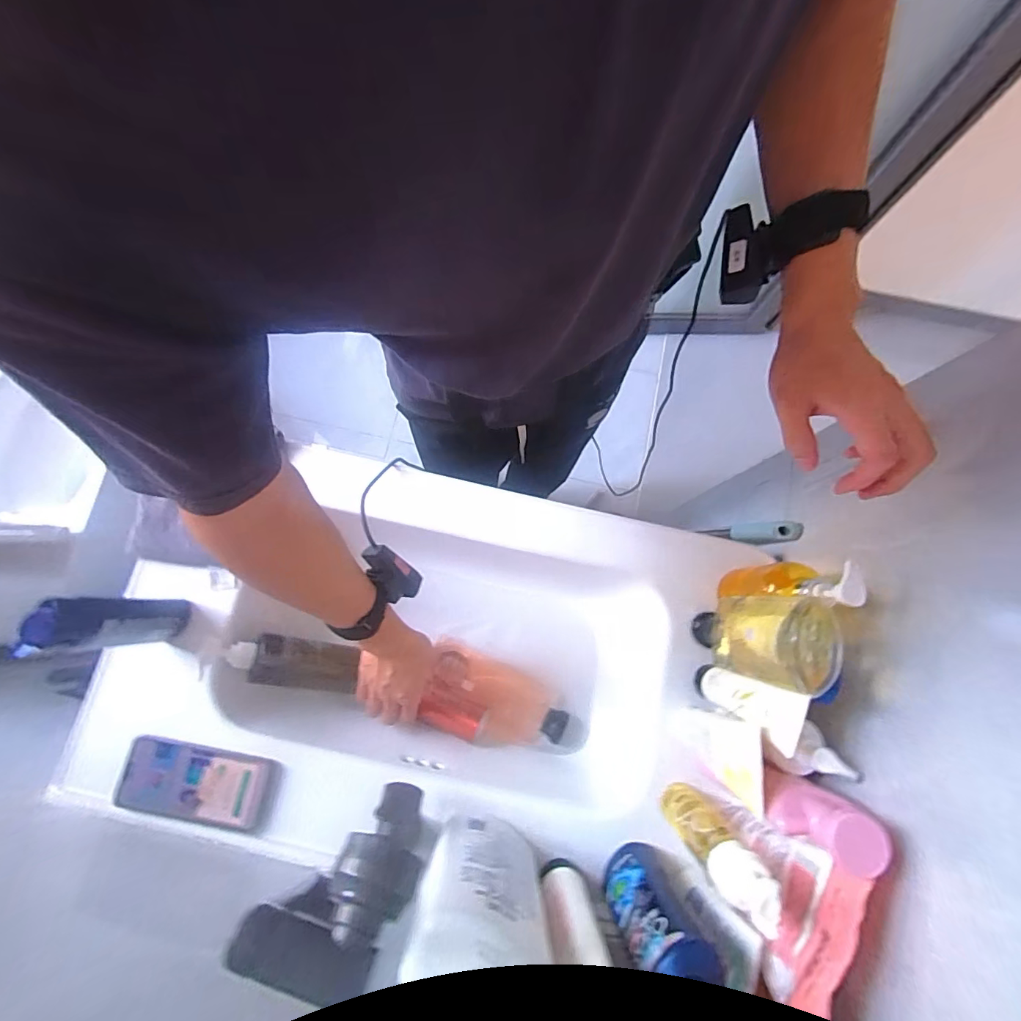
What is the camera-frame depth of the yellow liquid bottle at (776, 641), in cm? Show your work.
Opposite edges: (693, 620), (842, 668)
Real size parallel to the image plane ≈ 16.3 cm
Size in the image = √((842 − 693)² + (668 − 620)²) = 157 px
Focal length ≈ 460 px
Distance = focal length × real size / size in the image = 460 × 16.3 / 157 = 47.8 cm
